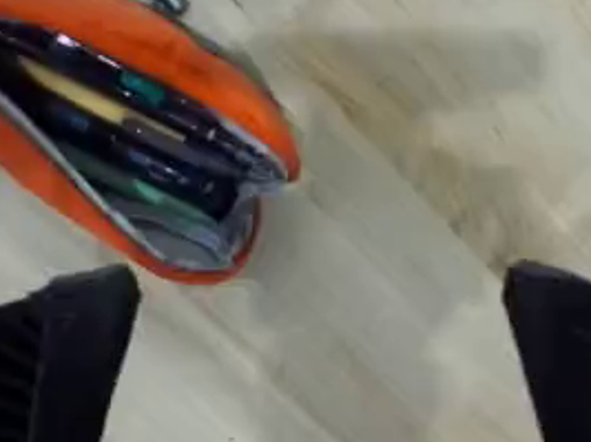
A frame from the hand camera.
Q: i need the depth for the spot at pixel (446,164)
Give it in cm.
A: About 45.6 cm
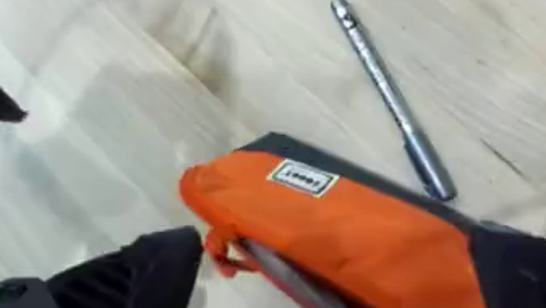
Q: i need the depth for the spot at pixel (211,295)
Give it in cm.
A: About 41.2 cm
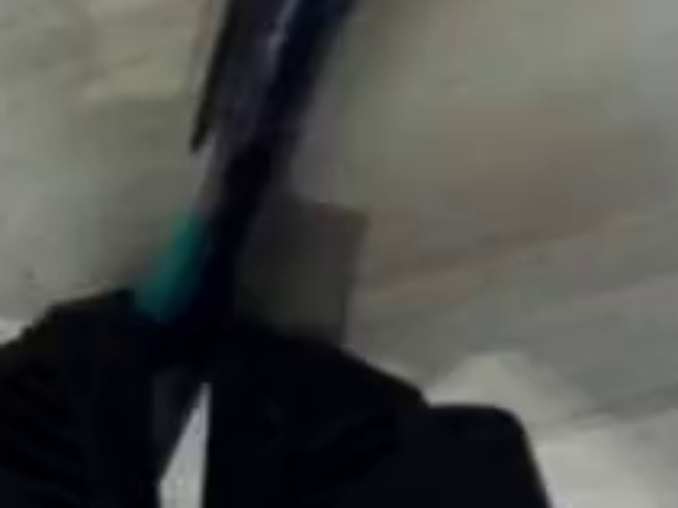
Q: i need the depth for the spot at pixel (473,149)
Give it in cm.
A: About 18.3 cm
